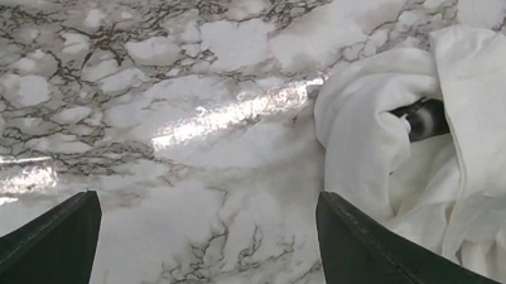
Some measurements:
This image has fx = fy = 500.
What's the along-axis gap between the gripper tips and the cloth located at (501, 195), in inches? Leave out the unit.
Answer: 4.4
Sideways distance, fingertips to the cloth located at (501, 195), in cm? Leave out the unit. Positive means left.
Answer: -20.3
